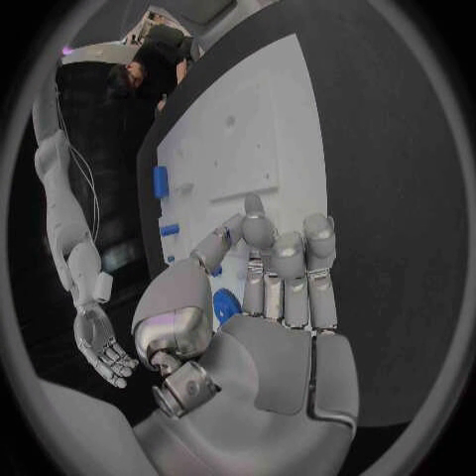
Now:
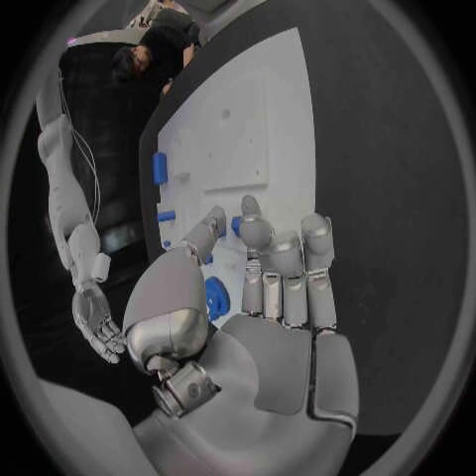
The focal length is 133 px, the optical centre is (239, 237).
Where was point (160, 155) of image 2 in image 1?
[160, 168]
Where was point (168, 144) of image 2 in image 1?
[168, 156]
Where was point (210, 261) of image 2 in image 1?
[219, 272]
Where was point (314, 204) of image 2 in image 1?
[326, 203]
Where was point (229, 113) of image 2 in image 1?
[234, 120]
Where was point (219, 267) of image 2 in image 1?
[229, 277]
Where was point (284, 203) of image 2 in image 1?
[296, 205]
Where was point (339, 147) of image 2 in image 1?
[346, 145]
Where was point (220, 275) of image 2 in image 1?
[230, 286]
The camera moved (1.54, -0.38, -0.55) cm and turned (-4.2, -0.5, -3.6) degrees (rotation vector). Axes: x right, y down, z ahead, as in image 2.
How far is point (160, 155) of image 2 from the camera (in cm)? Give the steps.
In image 1: (160, 168)
Lens distortion: too large to triangulate
Depth by eye ≈ 26.2 cm
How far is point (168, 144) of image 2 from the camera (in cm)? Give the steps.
In image 1: (168, 156)
Lens distortion: too large to triangulate
Depth by eye ≈ 26.8 cm
